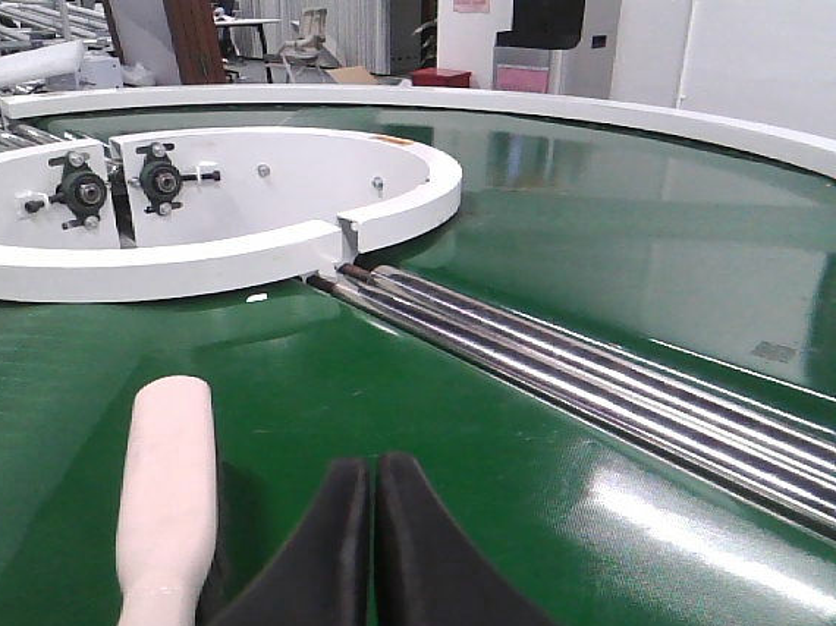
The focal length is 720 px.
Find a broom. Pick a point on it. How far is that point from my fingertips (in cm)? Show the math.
Where the fingertips would meet: at (370, 507), depth ≈ 12.0 cm
Broom: at (166, 506), depth ≈ 28.1 cm
Forward = object depth - fingertip depth = 28.1 - 12.0 = 16.1 cm
Right of the fingertips ≈ -7.9 cm
Down from the fingertips ≈ 3.9 cm
Total distance = √(forward² + right² + down²) = √(16.1² + (-7.9)² + 3.9²) = 18.4 cm
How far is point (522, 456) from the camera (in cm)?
40.4
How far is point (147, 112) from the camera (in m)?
1.54
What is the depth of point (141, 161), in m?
1.06
